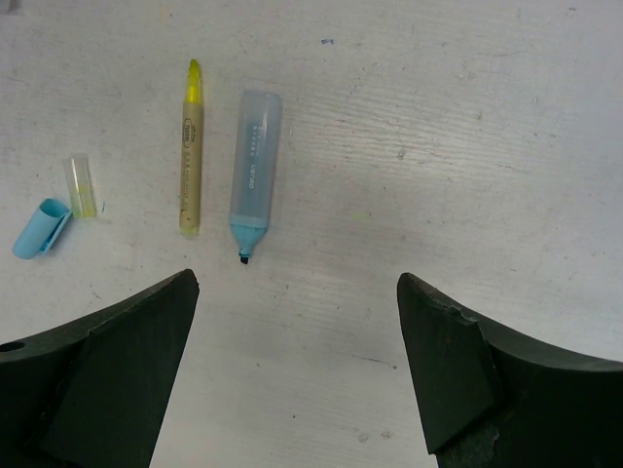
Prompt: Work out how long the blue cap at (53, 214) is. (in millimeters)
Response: 43 millimeters

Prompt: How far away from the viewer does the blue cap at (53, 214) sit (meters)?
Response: 0.243 meters

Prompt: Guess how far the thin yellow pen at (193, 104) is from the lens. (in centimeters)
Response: 22.6 centimeters

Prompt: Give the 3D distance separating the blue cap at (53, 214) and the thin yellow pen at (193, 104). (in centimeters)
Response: 11.7 centimeters

